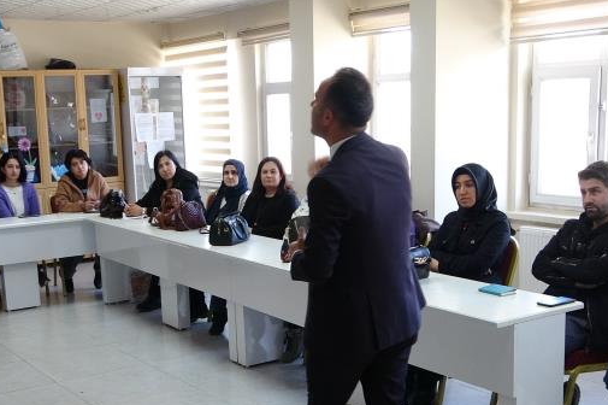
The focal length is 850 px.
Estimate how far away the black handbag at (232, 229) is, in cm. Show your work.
Edge pixels: (208, 232), (250, 233)
Actual size ≈ 24.8 cm
Size in the image = √((250 - 208)² + (233 - 232)²) = 42 px
Depth = focal length · actual size / size in the image = 850 · 24.8 / 42 = 501.9 cm
